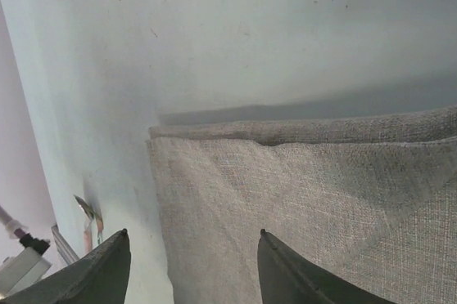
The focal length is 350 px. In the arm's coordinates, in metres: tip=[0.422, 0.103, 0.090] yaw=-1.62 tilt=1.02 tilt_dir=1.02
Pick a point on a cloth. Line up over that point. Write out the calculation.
Cloth: pixel (397, 196)
Spot straight below the gripper: (309, 191)
Gap right in the image ≈ 0.043 m
Gap up in the image ≈ 0.015 m
Image right, in the arm's axes = (cos(yaw), sin(yaw)) = (cos(-1.62), sin(-1.62)) = (-0.049, -0.999)
Image up, in the arm's axes = (-sin(yaw), cos(yaw)) = (0.999, -0.049)
Move = gap right × image right + gap up × image up = 0.043 × (-0.049, -0.999) + 0.015 × (0.999, -0.049) = (0.013, -0.044) m
Target = tip + move = (0.422, 0.103) + (0.013, -0.044) = (0.435, 0.059) m
Length of the move = √(0.013² + (-0.044)²) = 0.046 m
Lined up to begin with (within 0.02 m)? 0.046 ≥ 0.02, so no
